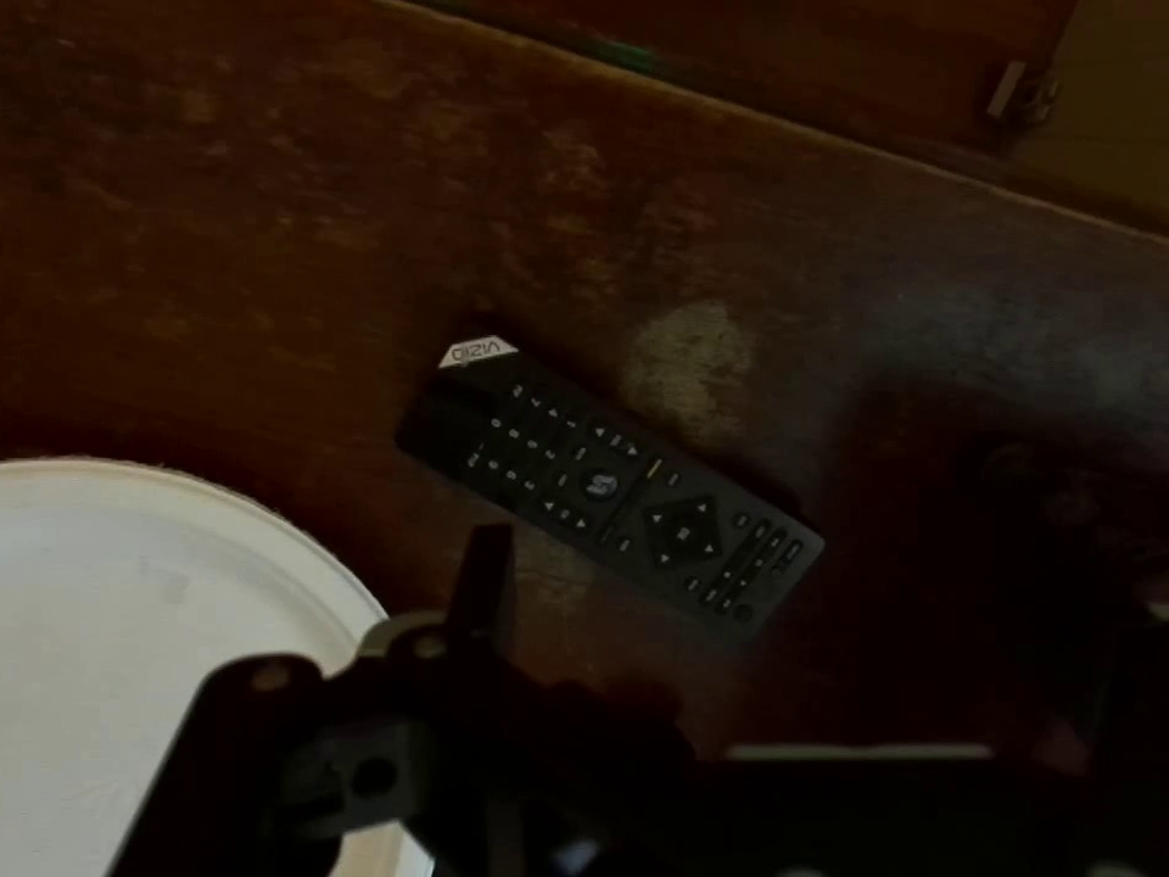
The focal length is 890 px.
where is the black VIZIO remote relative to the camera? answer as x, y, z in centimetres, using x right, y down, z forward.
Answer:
(-2.9, -0.5, 31.9)
